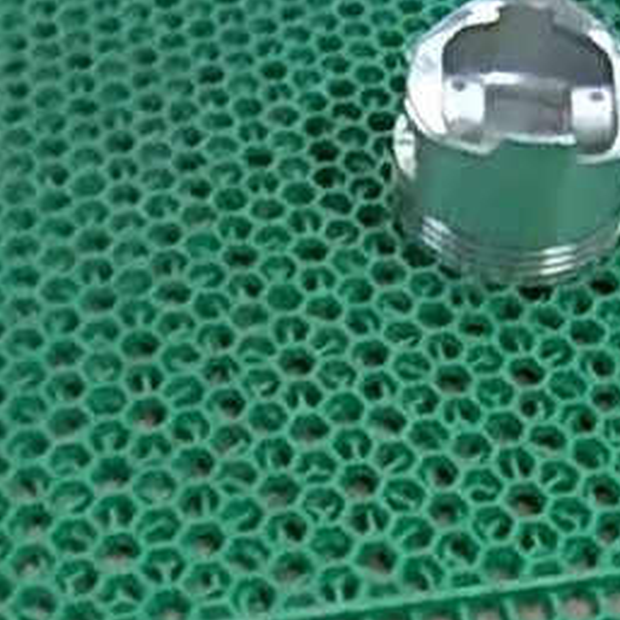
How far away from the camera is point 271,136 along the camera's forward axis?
1.511 feet

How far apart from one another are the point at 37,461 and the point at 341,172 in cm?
13.5

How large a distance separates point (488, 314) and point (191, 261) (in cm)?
8.7

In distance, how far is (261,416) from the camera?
0.390 meters

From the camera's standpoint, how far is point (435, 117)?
403 millimetres

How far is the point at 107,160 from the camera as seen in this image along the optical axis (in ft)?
1.480

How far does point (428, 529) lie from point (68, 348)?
112 millimetres

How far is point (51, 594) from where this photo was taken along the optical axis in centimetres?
35.5

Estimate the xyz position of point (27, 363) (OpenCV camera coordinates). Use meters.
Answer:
(-0.077, 0.014, 0.399)

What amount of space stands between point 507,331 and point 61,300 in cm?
12.6

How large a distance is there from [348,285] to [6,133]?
0.122 m

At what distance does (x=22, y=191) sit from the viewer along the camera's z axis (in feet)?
1.453

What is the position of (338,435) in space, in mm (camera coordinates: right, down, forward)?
(8, 33, 387)

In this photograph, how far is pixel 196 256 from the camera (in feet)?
1.397

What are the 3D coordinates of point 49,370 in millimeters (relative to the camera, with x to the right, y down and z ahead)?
(-70, 16, 397)

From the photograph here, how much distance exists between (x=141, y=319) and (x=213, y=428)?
4.3cm

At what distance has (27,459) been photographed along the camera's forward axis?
379 millimetres

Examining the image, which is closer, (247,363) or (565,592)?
(565,592)

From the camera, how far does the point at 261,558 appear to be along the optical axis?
36.2 cm

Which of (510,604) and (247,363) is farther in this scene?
(247,363)
